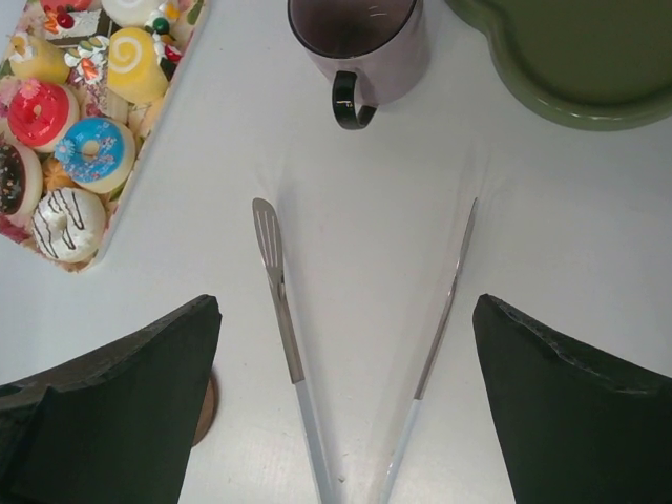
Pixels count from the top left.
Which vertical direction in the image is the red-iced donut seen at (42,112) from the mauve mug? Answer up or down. down
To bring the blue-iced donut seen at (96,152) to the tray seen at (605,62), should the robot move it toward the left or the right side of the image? right
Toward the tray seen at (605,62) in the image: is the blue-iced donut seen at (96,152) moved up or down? up
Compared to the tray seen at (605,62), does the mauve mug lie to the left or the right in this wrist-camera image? left
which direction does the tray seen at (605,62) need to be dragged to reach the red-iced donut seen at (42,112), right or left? left
